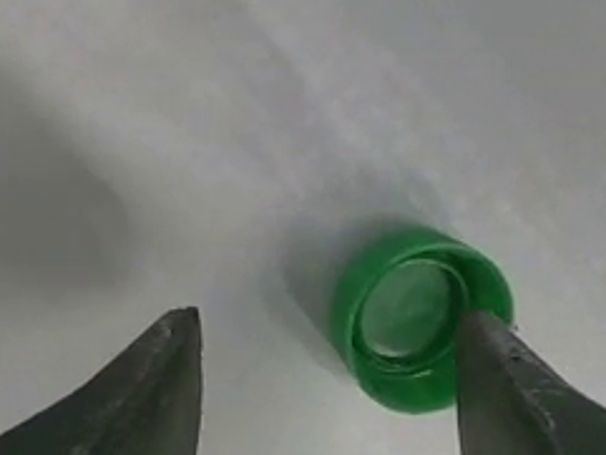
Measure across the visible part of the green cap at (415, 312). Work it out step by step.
Physical size ≈ 2.9 cm
Edges: (361, 386), (464, 247)
Size in pixels = √((464 − 361)² + (386 − 247)²) = 173 px
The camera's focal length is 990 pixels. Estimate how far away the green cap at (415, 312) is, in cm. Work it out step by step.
Distance = focal length × physical size ÷ size in pixels = 990 × 2.9 ÷ 173 = 16.6 cm
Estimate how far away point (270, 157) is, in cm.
15.9
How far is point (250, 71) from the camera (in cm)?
15.4
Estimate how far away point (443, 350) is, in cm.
17.5
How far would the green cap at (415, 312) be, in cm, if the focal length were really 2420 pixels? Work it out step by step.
Distance = focal length × physical size ÷ size in pixels = 2420 × 2.9 ÷ 173 = 40.6 cm
